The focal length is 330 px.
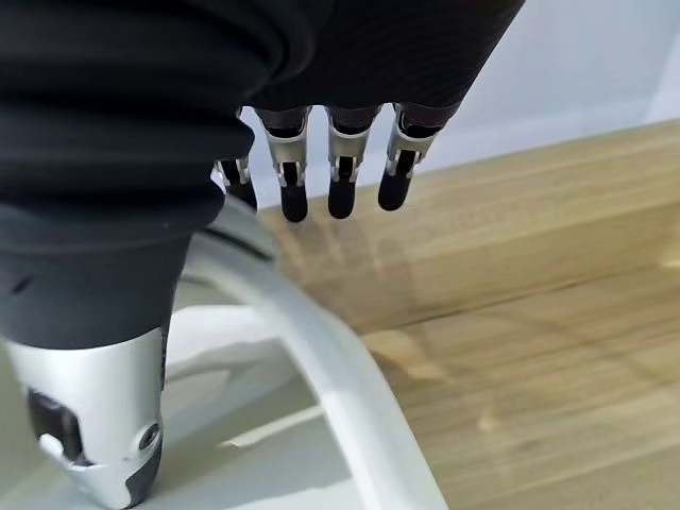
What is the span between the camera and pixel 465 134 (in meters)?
0.148

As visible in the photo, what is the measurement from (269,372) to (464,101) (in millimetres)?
139

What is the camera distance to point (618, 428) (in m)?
0.106

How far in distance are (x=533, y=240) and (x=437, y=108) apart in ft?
0.227

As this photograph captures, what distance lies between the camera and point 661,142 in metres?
0.137

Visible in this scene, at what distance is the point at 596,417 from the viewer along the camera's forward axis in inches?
4.31

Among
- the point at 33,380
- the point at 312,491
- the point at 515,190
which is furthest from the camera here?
the point at 515,190

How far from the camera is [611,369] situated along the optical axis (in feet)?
0.374

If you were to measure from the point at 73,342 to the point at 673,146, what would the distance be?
21.3 centimetres

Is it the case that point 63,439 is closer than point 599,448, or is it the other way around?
point 63,439

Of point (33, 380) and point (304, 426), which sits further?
point (304, 426)

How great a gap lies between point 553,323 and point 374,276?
66mm

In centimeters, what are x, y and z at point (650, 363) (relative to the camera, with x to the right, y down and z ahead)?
(11.1, 3.1, 11.3)

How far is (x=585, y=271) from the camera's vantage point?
12.5 cm

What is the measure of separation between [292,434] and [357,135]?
0.111 m

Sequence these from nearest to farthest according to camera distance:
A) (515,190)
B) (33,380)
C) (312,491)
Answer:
(33,380)
(312,491)
(515,190)

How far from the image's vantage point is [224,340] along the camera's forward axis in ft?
0.450

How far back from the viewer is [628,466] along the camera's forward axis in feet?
0.323

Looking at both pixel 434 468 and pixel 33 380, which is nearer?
pixel 33 380

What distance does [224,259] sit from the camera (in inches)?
3.72

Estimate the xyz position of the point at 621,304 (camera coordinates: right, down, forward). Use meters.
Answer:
(0.107, 0.012, 0.120)

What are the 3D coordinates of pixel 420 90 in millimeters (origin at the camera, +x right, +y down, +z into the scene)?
(25, -47, 87)

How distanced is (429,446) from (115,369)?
99mm
